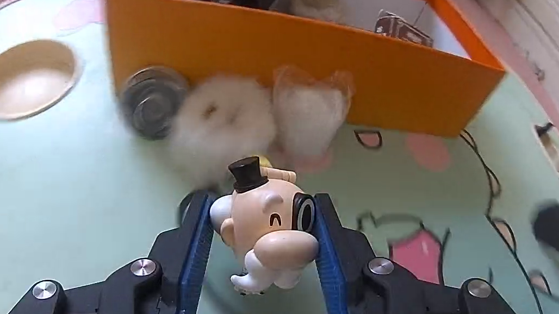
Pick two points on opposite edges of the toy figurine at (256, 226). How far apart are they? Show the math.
Actual size ≈ 3.2 cm
Opposite edges: (222, 238), (314, 208)
Size in pixels = √((314 - 222)² + (238 - 208)²) = 97 px
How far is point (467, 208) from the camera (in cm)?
17.4
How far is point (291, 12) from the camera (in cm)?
24.1
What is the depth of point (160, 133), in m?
0.16
